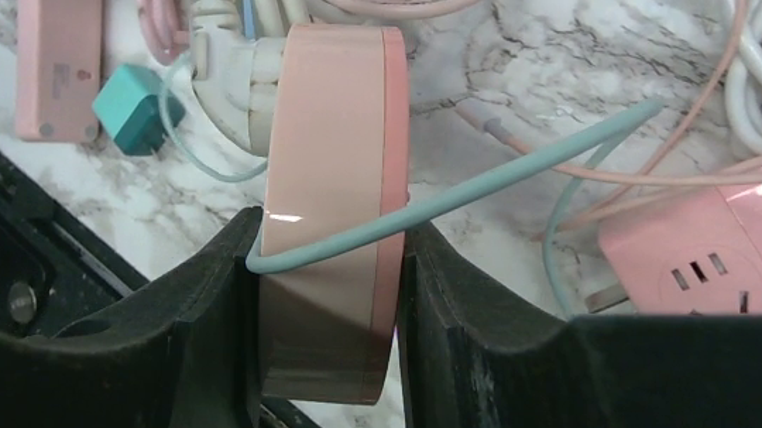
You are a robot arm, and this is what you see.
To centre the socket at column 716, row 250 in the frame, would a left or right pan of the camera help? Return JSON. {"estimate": "right"}
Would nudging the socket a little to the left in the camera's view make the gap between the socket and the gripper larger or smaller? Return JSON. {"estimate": "smaller"}
